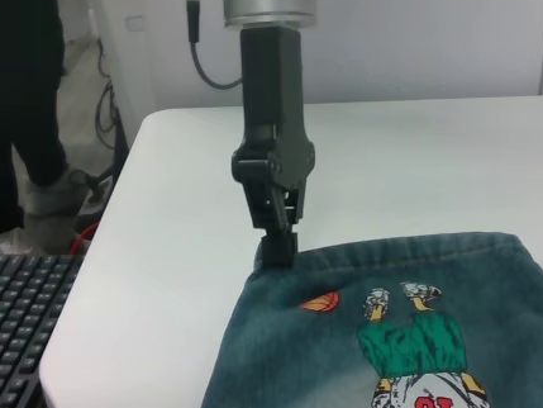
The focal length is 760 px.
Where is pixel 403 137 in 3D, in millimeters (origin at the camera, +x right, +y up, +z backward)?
(115, 58, -665)

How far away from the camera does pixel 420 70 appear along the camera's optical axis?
740 millimetres

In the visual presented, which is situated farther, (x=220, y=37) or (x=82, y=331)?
(x=220, y=37)

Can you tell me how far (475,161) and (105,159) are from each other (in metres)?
1.27

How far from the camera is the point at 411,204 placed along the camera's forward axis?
56.1cm

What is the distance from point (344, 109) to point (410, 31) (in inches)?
3.72

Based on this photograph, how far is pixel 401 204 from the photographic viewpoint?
56.2 centimetres

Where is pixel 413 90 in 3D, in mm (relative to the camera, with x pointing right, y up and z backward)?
(139, 111, -751)

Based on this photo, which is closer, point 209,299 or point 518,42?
point 209,299

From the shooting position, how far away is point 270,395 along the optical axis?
0.38m

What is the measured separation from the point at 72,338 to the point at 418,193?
27.3 centimetres

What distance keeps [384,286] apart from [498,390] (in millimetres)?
104

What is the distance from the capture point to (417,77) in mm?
744

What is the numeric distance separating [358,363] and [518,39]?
0.44 metres

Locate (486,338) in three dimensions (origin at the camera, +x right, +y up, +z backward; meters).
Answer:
(0.118, -0.074, -0.417)

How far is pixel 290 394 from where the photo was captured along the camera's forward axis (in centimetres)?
38.6

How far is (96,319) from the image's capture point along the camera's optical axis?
1.529 ft

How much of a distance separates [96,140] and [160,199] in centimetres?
132.4

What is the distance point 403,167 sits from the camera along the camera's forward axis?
614mm

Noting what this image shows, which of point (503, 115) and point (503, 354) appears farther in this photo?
point (503, 115)

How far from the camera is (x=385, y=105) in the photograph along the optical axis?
732mm
